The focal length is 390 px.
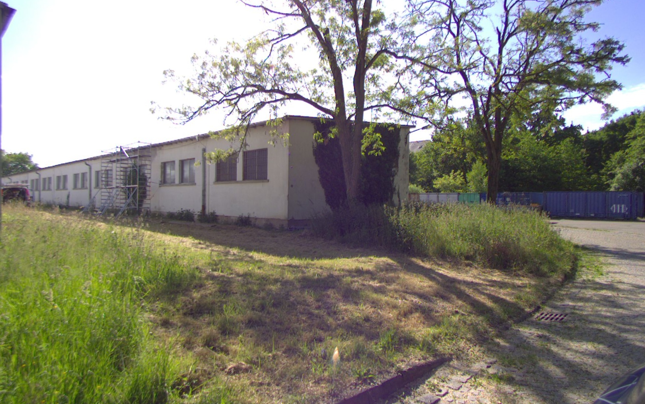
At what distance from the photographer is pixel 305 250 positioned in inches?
420

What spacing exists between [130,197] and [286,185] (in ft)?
37.4

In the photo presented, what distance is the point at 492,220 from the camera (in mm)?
11667

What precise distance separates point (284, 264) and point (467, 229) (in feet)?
18.4

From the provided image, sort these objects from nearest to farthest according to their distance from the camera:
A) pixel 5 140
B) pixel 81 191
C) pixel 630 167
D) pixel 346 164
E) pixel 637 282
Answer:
pixel 5 140
pixel 637 282
pixel 346 164
pixel 81 191
pixel 630 167

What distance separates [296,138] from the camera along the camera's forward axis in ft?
52.8

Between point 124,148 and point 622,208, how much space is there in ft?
138

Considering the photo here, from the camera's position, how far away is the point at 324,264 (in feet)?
26.3

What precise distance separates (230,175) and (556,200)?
116 ft

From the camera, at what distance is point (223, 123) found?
15038 millimetres

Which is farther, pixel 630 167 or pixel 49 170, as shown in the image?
pixel 630 167

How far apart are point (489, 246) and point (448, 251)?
39.4 inches

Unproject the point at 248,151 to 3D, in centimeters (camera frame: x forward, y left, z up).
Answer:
(1762, 337, 223)

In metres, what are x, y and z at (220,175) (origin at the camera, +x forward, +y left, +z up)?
(19.24, 5.13, 1.28)

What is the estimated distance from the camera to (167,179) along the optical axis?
22910 mm

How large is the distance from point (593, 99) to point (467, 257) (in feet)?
50.6

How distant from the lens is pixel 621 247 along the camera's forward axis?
14.8 metres

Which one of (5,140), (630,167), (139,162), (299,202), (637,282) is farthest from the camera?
(630,167)

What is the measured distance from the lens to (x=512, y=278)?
8.37 meters

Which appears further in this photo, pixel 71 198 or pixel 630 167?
pixel 630 167

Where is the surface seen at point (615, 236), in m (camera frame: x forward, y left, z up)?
(18.91, -13.41, -1.54)

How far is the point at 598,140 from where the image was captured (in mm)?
79539

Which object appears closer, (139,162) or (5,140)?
(5,140)
